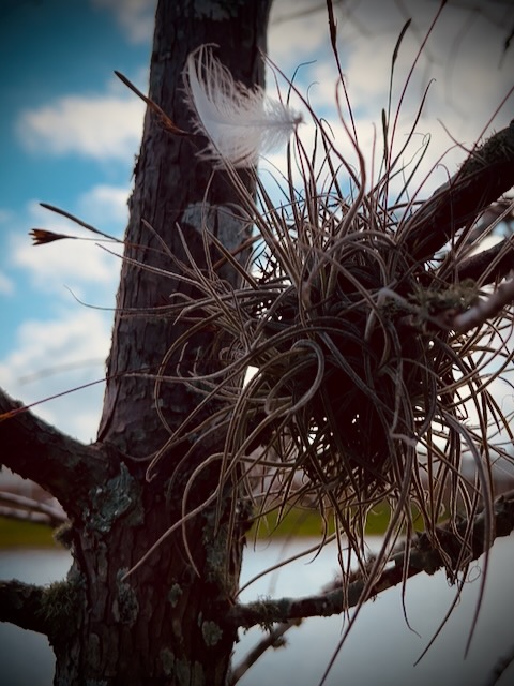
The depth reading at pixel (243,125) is 372 millimeters.
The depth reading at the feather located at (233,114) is 382 millimeters.
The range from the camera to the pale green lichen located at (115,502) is 427 millimeters.
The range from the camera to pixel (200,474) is 426 millimeters.
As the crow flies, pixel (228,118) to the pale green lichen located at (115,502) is 184 millimeters.
